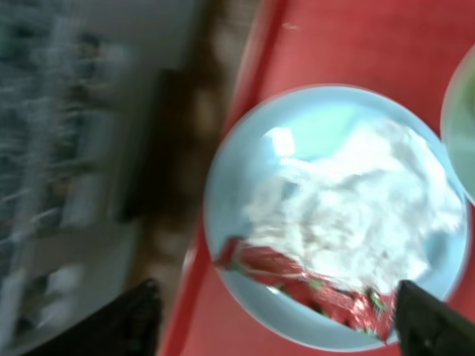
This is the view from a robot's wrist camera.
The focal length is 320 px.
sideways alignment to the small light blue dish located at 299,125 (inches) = 0.6 to the right
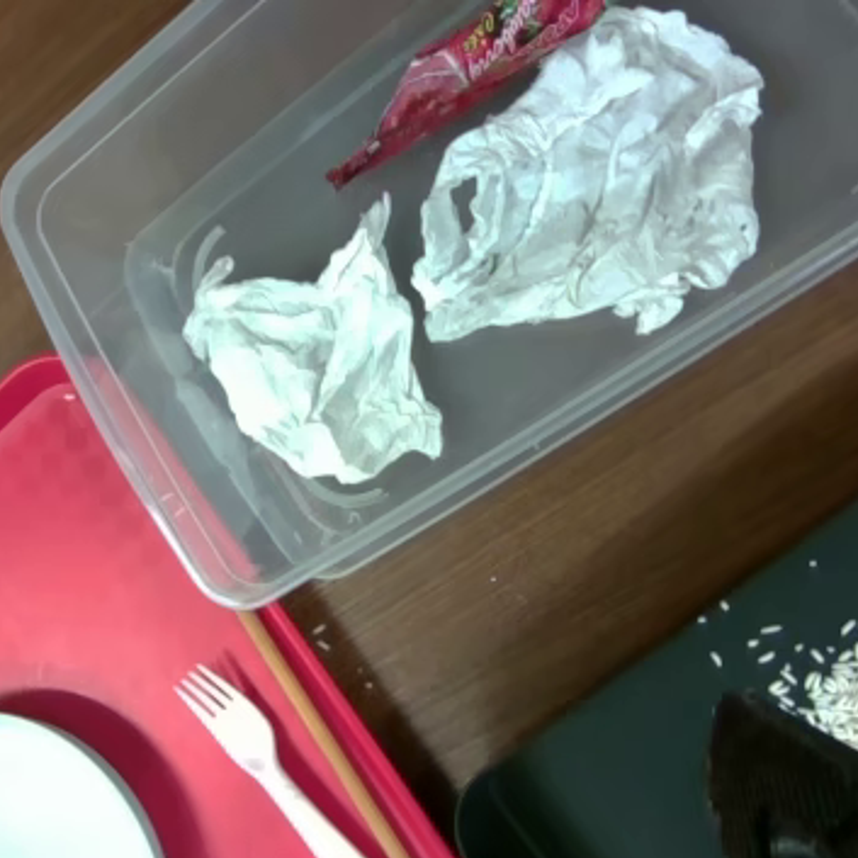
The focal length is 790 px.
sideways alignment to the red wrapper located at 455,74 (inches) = 2.0 to the right
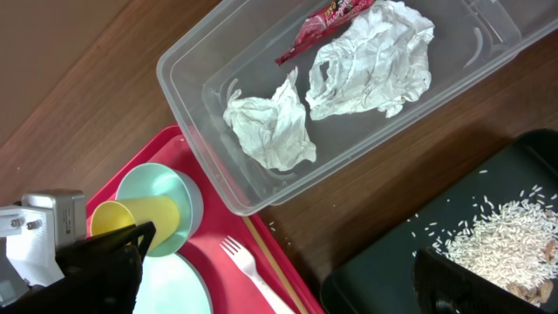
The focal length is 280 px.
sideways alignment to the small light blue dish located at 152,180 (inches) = 6.7 to the left
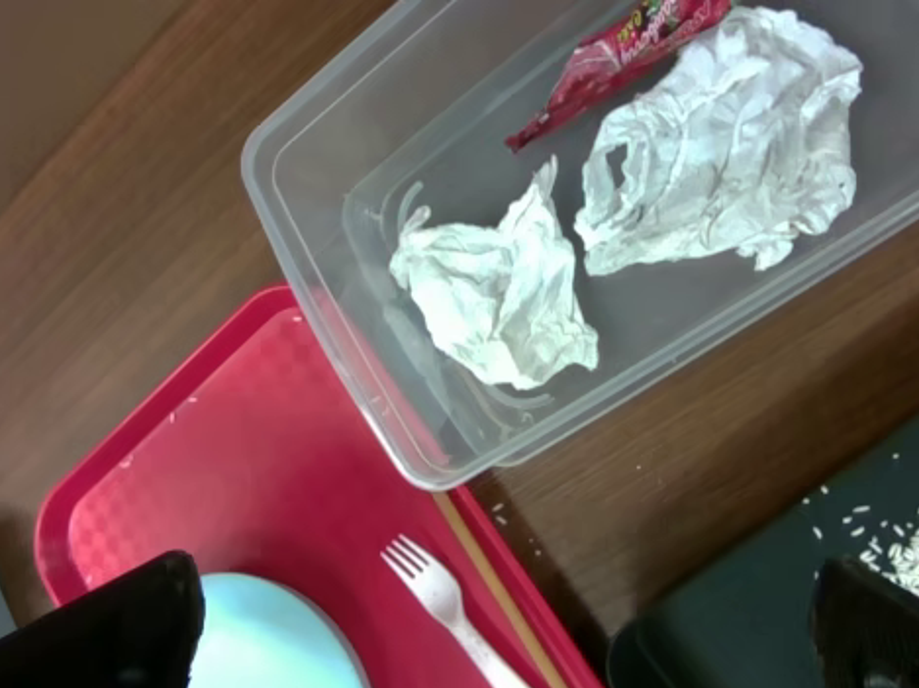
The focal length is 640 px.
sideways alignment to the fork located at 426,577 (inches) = 1.8 to the left
